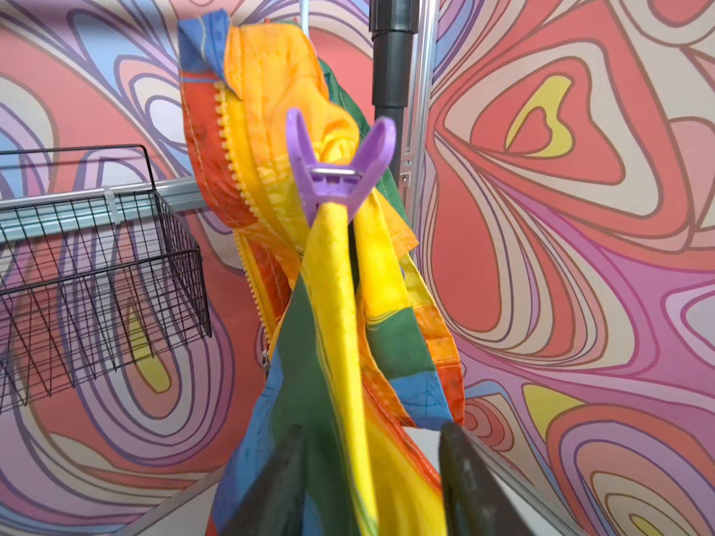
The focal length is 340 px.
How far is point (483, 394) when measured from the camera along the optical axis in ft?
2.14

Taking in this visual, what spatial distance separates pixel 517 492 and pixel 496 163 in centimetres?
52.6

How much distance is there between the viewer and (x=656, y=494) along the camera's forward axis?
17.33 inches

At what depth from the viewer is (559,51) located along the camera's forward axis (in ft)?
1.30

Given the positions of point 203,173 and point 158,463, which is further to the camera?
point 158,463

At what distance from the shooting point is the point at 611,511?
0.50 metres

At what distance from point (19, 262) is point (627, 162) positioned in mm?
669

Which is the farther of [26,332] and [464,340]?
[464,340]

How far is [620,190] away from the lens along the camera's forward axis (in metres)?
0.38

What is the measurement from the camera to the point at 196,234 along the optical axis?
46.5 cm

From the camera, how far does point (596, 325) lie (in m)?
0.45

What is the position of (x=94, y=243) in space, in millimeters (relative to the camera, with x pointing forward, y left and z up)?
(397, 299, 27)

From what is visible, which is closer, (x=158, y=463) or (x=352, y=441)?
(x=352, y=441)

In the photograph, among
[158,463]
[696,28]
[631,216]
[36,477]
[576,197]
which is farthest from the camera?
[158,463]

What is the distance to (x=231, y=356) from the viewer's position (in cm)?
56.3

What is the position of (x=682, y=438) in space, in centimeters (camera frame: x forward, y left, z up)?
(39.7, -39.4, -19.3)

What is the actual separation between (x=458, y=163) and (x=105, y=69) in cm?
47.9

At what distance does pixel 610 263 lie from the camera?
411mm

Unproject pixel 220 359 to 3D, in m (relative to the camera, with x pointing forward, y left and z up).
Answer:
(0.552, 0.216, -0.135)

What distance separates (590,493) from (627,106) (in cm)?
52.8

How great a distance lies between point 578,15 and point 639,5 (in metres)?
0.06

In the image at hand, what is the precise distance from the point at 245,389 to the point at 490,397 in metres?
0.45

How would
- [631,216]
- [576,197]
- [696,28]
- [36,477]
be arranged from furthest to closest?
[36,477] → [576,197] → [631,216] → [696,28]
